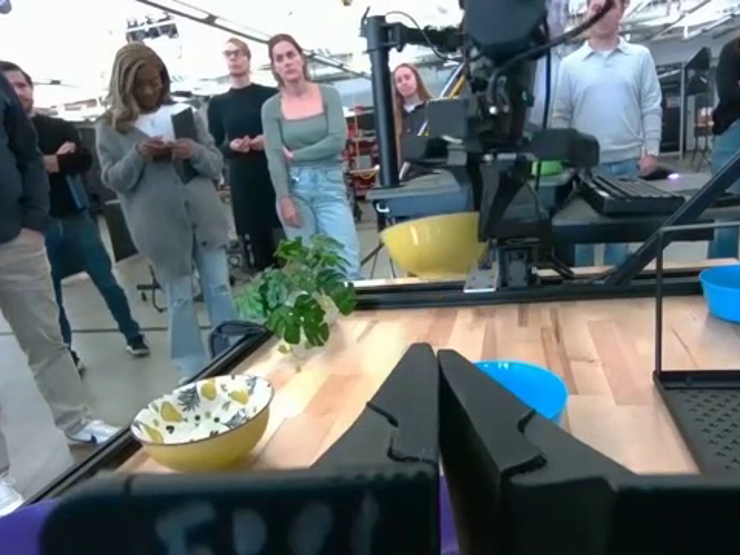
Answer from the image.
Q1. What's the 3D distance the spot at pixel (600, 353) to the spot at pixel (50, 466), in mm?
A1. ~2194 millimetres.

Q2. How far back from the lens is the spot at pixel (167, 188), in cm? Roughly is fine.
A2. ~228 centimetres.

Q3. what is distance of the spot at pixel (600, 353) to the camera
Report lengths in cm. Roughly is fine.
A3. ~54 centimetres.

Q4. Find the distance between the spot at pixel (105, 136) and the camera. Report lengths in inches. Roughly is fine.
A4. ~86 inches.

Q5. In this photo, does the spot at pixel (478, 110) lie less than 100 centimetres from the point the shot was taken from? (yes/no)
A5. Yes.

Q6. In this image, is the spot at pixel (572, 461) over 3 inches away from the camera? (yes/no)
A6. No.

